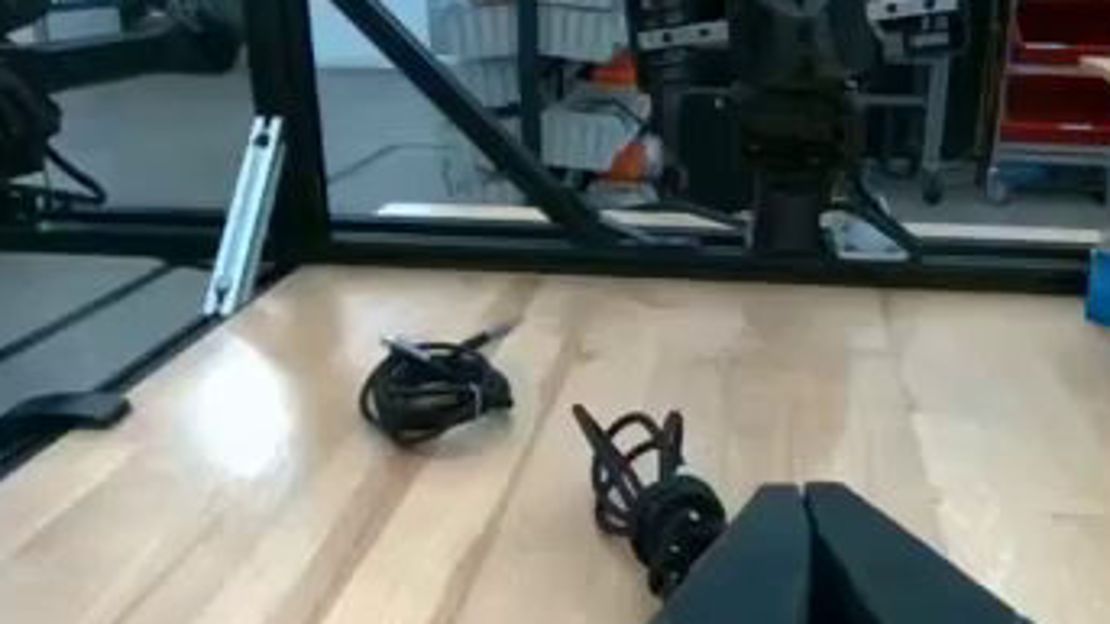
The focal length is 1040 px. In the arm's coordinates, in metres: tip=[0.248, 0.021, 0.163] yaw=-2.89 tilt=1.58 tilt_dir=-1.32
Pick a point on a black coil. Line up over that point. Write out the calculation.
Black coil: at (658, 512)
Where the gripper would land: below the image
Error right in the image ~ -0.021 m
Error up in the image ~ 0.245 m
Image right, in the arm's axes = (cos(yaw), sin(yaw)) = (cos(-2.89), sin(-2.89)) = (-0.969, -0.249)
Image up, in the arm's axes = (-sin(yaw), cos(yaw)) = (0.249, -0.969)
Move = error right * image right + error up * image up = -0.021 * (-0.969, -0.249) + 0.245 * (0.249, -0.969) = (0.081, -0.232) m
Target = tip + move = (0.248, 0.021) + (0.081, -0.232) = (0.329, -0.211) m
Length of the move = sqrt(0.081**2 + (-0.232)**2) = 0.246 m
Lined up to begin with (within 0.02 m)? 0.246 >= 0.02, so no
